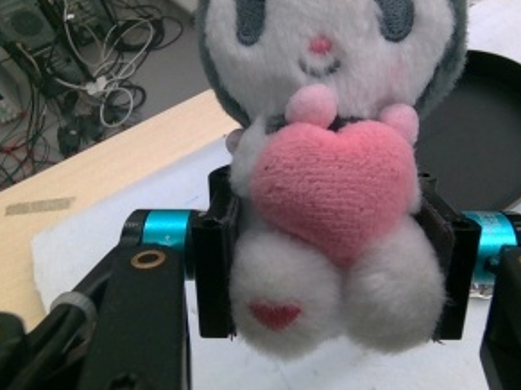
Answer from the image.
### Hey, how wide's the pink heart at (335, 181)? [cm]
2.2 cm

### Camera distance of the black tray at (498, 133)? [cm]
34.7 cm, roughly.

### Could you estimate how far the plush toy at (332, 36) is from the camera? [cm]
Depth: 6.1 cm.

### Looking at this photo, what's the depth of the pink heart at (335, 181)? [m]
Looks like 0.054 m.

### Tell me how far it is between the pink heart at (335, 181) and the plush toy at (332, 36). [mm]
approx 24 mm

